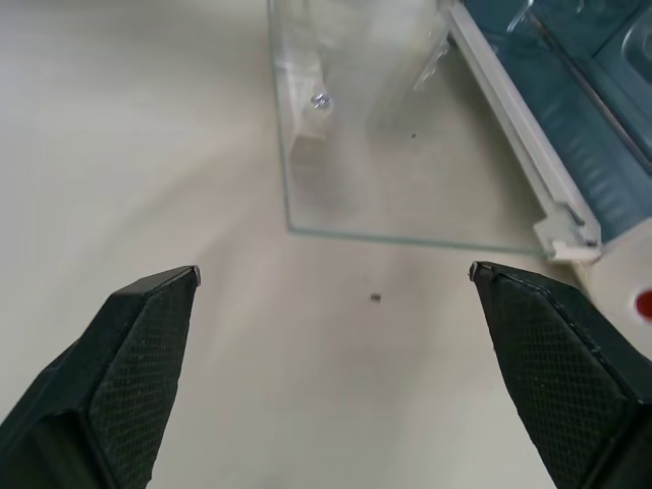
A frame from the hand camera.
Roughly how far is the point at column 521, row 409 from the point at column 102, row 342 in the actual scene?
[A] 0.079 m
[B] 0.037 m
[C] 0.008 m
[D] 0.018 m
[A]
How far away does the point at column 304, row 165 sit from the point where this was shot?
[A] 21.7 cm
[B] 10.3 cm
[A]
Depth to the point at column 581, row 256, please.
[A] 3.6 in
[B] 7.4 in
[B]
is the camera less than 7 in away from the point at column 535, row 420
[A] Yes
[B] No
[A]
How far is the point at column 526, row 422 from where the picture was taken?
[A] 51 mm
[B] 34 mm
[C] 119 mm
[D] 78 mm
[D]
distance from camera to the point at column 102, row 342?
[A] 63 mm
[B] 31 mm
[A]
